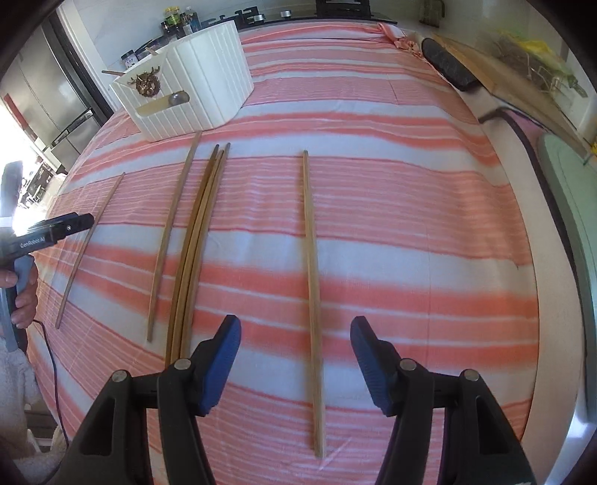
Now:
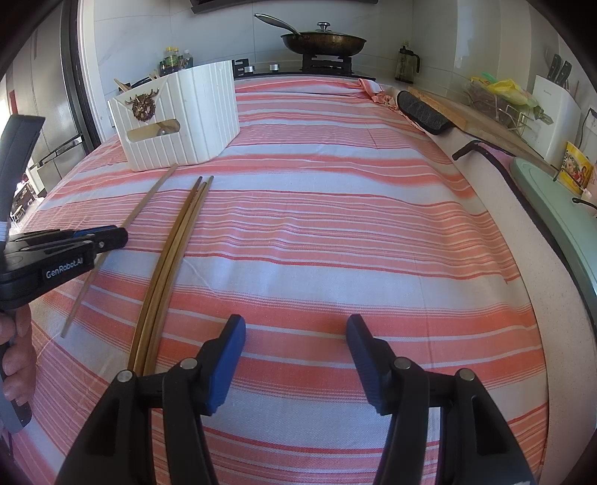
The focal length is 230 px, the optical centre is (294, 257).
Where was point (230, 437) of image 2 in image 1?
[253, 392]
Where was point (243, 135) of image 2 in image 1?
[258, 92]
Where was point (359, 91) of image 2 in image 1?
[380, 36]
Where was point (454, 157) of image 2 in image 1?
[480, 121]
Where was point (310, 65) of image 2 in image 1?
[325, 9]
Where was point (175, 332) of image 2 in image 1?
[206, 304]
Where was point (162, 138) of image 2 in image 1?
[173, 109]
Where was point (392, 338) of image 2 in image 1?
[394, 312]
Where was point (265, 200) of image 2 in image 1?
[282, 167]
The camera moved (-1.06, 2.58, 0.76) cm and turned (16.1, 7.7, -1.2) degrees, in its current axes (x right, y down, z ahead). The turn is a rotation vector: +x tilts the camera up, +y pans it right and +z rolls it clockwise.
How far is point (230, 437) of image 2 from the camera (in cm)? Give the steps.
Match in image 1: (253, 392)
Lens distortion: too large to triangulate
Depth by eye: about 8.2 cm
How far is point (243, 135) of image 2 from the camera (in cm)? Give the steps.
Match in image 1: (258, 92)
Lens distortion: too large to triangulate
Depth by eye: about 29.8 cm
